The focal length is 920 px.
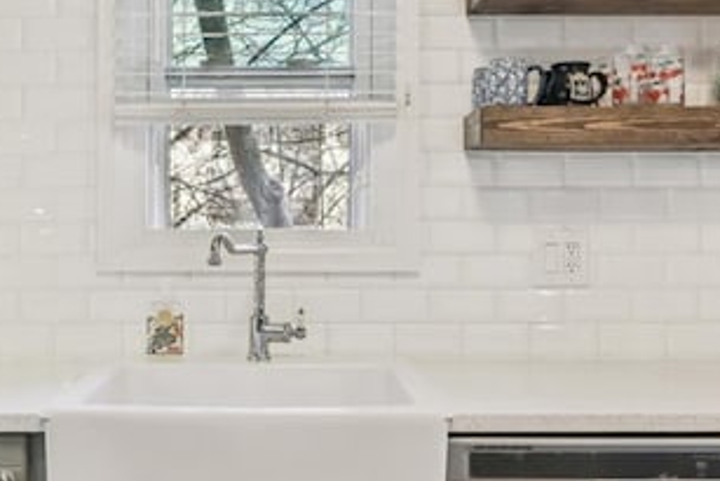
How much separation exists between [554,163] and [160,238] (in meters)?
0.97

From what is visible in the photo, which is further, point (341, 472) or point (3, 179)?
point (3, 179)

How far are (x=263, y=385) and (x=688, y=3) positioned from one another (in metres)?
1.30

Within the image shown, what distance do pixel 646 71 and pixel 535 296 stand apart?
58 centimetres

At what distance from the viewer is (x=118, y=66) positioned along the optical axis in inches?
84.6

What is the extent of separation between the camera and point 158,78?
7.06 feet

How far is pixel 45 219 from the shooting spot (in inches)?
84.6

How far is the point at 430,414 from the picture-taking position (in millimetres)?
1570

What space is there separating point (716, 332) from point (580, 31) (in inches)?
31.2

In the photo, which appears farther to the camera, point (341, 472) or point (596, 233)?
point (596, 233)

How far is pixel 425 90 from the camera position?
7.42 feet

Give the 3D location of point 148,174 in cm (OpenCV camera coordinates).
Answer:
(-52, -16, 222)

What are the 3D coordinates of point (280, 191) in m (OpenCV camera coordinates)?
(-0.20, -0.12, 2.30)

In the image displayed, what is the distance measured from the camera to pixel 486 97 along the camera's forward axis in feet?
7.04

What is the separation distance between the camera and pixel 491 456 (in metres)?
1.61

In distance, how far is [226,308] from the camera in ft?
7.22

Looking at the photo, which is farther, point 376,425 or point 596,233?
point 596,233

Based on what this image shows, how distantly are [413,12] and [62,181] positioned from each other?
0.94 metres

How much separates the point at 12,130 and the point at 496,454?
4.42 feet

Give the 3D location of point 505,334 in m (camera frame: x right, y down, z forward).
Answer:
(0.34, 0.23, 2.28)

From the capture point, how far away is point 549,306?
90.3 inches
